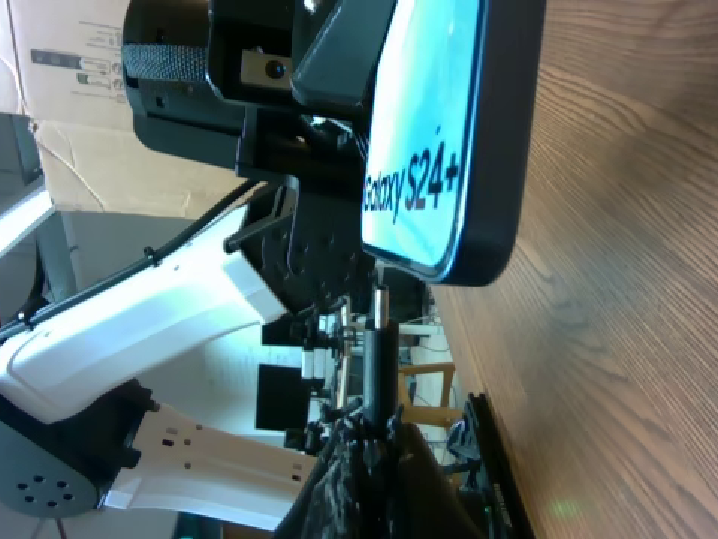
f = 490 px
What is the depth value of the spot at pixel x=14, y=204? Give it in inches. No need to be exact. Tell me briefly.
Somewhere near 106in.
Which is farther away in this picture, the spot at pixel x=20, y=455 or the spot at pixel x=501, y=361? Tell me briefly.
I think the spot at pixel x=501, y=361.
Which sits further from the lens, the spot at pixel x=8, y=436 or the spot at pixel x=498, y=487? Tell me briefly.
That's the spot at pixel x=498, y=487.
